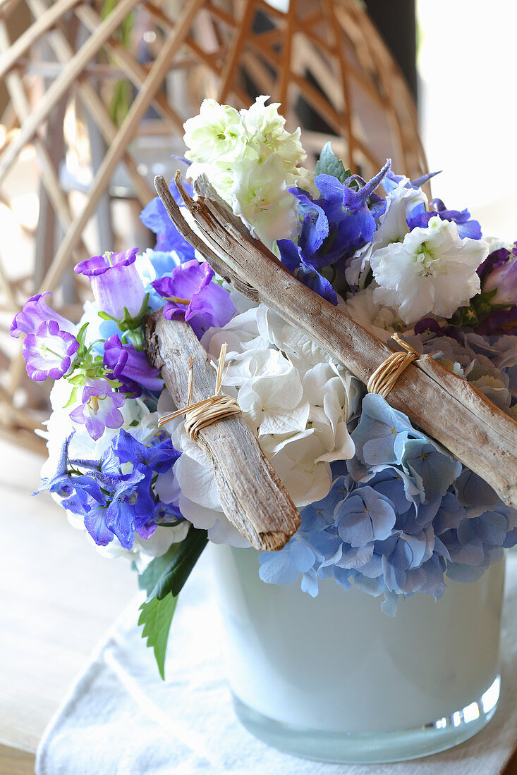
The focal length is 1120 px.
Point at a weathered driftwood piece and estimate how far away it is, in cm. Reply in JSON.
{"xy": [225, 440], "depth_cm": 49.5}
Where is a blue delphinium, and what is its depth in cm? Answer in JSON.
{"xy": [117, 487], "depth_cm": 52.9}
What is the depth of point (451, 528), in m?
0.54
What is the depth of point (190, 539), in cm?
59.1
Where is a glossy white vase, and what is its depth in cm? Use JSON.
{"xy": [357, 664], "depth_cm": 59.3}
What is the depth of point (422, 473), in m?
0.53
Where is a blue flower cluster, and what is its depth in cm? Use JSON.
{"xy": [394, 518], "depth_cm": 52.1}
